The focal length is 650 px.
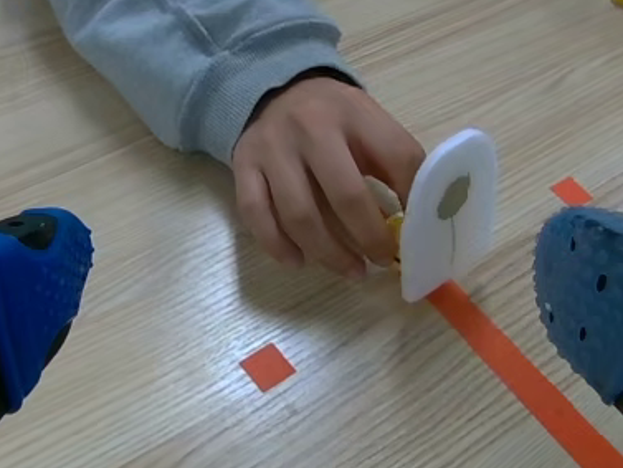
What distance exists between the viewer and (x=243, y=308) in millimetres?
333

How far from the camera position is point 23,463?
0.908 feet

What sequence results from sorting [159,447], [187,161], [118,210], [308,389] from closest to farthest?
[159,447] < [308,389] < [118,210] < [187,161]

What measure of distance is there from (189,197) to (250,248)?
0.168 ft

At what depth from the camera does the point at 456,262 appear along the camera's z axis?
328mm

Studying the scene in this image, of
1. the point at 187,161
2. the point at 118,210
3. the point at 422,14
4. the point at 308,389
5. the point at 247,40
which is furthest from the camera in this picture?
the point at 422,14

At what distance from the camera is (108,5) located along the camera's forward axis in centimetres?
37.0

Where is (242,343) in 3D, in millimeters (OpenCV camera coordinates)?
(-35, 54, 321)

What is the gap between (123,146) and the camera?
39.7 cm

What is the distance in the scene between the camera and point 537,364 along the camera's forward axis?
32.8cm

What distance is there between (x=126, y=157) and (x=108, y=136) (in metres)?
0.023

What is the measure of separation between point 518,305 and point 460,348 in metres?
0.043

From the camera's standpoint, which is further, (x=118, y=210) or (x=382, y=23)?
(x=382, y=23)

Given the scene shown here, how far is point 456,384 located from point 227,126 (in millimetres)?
175

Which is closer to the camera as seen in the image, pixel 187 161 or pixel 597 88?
pixel 187 161

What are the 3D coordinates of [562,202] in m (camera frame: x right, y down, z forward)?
(0.148, -0.019, 0.396)

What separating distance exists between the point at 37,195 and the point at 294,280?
0.160 metres

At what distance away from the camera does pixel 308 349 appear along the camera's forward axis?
32.2 centimetres

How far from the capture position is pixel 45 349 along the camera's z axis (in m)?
0.104

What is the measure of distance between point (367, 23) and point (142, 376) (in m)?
0.320

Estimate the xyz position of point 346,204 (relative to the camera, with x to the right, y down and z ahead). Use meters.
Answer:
(0.015, -0.014, 0.298)

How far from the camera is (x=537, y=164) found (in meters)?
0.415

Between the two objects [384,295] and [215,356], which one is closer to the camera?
[215,356]
